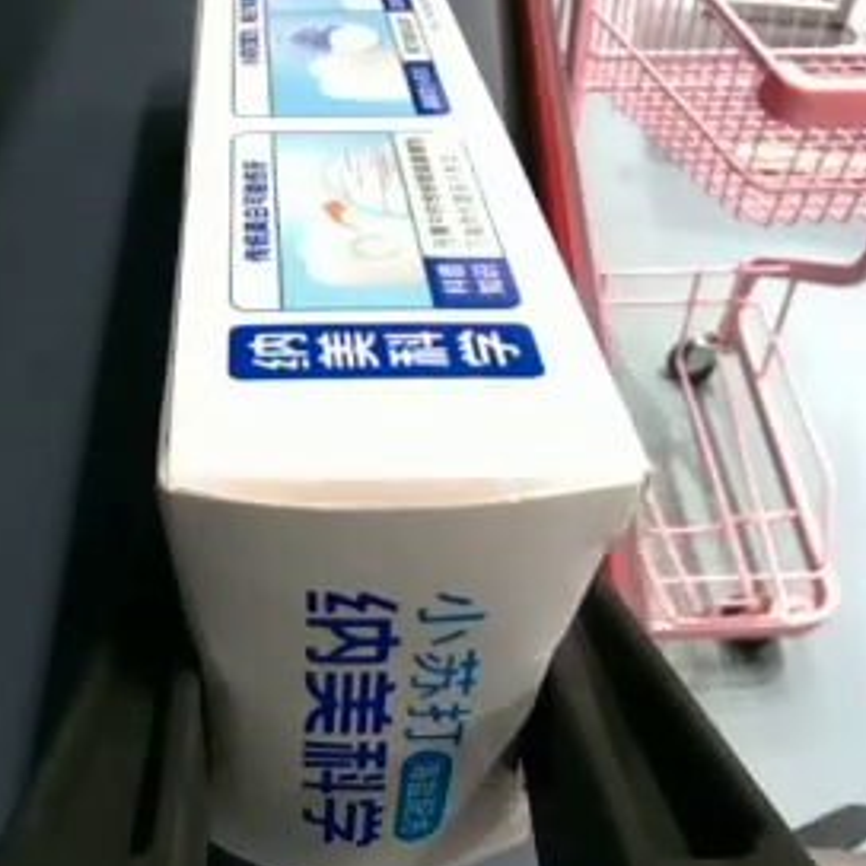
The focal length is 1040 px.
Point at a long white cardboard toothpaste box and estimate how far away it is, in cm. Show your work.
Position in the image: (402, 466)
Edge pixels: (163, 440), (635, 440)
Apparent size = 635 − 163 = 472 px
True size ≈ 3.8 cm
Distance from the camera = focal length × true size / apparent size = 1040 × 3.8 / 472 = 8.4 cm
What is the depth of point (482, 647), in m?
0.09
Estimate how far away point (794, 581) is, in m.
1.25
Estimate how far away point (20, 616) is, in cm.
18.1
